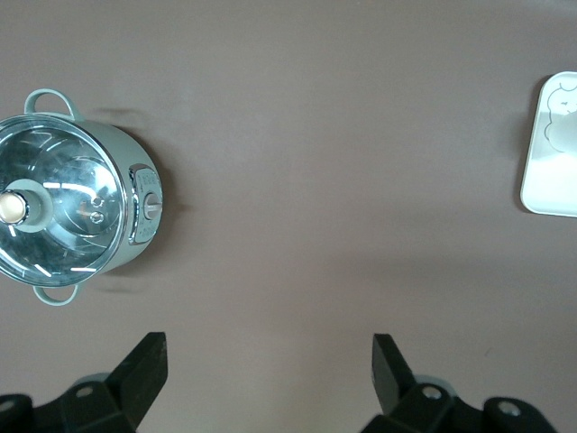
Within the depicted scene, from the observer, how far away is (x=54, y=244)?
54.1cm

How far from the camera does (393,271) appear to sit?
604 millimetres

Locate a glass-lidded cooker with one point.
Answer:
(68, 198)

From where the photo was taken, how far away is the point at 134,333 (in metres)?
0.65

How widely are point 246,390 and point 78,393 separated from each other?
2.006ft

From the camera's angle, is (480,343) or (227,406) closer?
(480,343)

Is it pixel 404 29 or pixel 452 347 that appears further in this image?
pixel 452 347

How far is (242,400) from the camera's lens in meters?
0.66

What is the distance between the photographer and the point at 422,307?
0.61 metres

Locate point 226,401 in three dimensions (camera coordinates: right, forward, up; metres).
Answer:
(-0.123, 0.660, -0.345)

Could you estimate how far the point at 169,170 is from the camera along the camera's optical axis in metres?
0.60

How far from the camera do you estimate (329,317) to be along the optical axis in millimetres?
623

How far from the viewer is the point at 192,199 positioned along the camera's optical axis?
607 millimetres

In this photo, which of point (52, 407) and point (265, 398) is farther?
point (265, 398)

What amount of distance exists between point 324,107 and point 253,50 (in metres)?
0.15

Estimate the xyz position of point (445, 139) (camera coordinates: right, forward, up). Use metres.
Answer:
(0.252, 0.567, 0.132)

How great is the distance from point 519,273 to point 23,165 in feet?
2.64

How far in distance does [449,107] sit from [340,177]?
0.21 m
